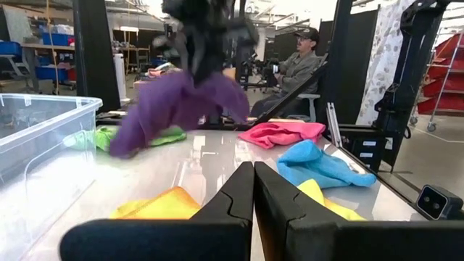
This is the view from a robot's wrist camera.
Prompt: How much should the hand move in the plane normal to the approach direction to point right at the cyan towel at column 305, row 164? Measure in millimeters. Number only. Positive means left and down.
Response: [-141, 178]

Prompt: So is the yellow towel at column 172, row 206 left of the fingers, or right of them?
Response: left

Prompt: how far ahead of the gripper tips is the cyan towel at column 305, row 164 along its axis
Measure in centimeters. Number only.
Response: 35.0

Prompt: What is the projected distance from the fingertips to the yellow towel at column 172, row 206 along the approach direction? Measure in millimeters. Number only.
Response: 154

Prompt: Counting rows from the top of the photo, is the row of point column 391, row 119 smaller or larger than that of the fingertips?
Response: smaller

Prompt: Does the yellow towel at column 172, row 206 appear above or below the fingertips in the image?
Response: below

